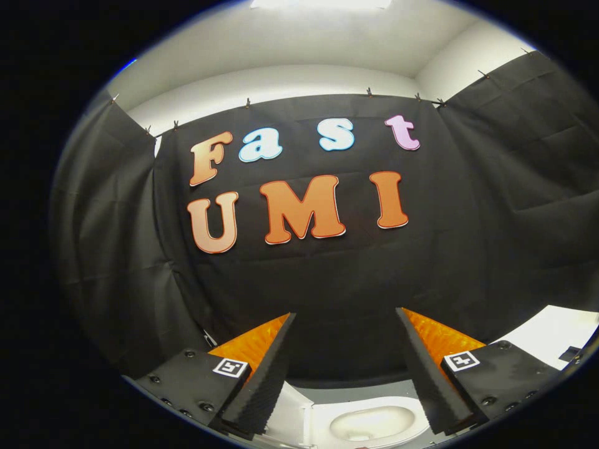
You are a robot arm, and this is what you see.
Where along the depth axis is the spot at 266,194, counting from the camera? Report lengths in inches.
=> About 39 in.
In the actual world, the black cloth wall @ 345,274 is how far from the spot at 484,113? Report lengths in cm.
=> About 155 cm.
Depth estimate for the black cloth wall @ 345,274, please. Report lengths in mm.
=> About 895 mm.
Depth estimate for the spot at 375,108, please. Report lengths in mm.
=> About 1154 mm.
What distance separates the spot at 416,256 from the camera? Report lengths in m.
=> About 0.86 m.
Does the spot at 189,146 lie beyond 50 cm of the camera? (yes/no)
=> Yes.
